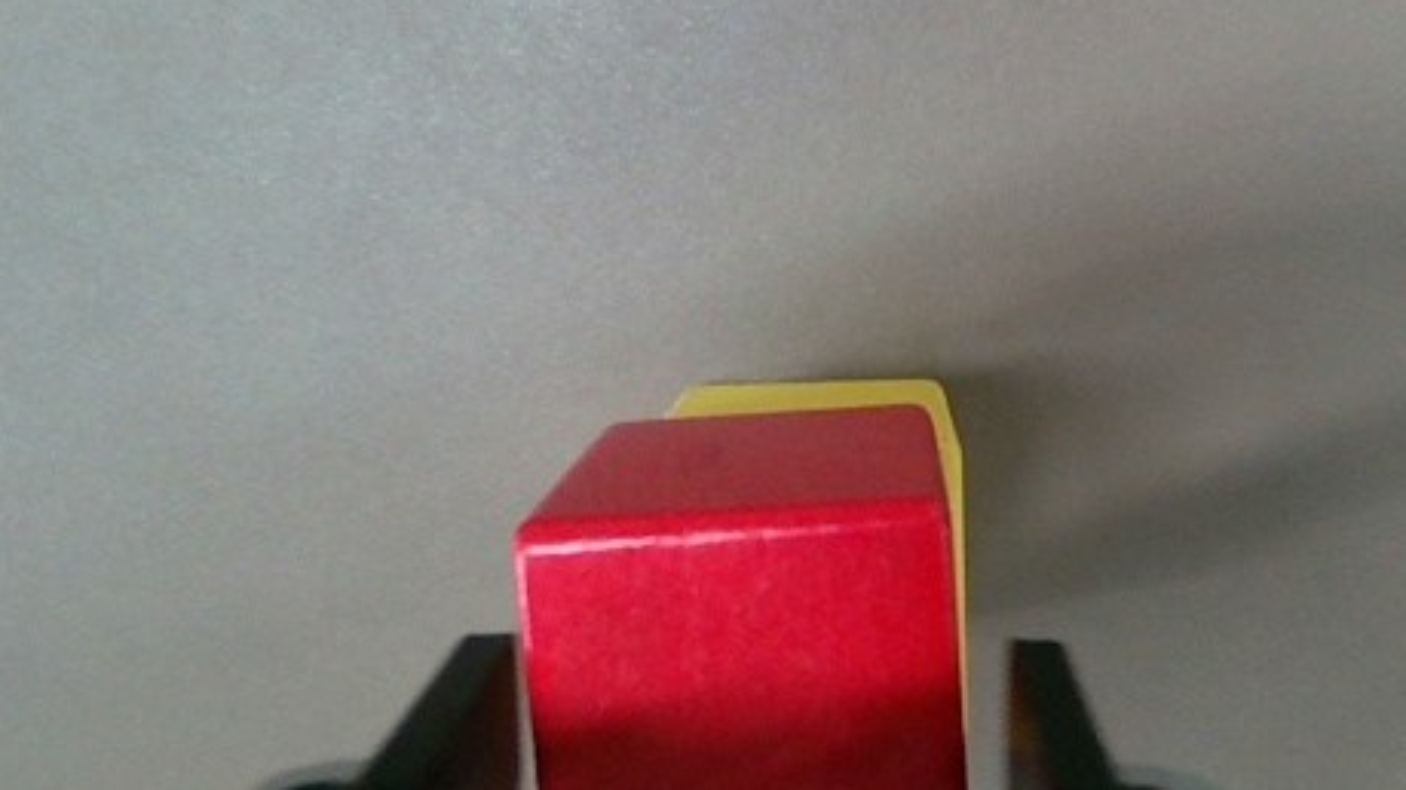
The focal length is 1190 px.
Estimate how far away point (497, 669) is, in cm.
14.8
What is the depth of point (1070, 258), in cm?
22.4
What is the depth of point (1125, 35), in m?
0.22
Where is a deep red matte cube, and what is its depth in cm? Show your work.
Location: (736, 580)
Edges: (526, 682), (958, 654)
Size in pixels = √((958 − 526)² + (682 − 654)²) = 433 px
Physical size ≈ 4.8 cm
Depth = focal length × physical size ÷ size in pixels = 1190 × 4.8 ÷ 433 = 13.2 cm
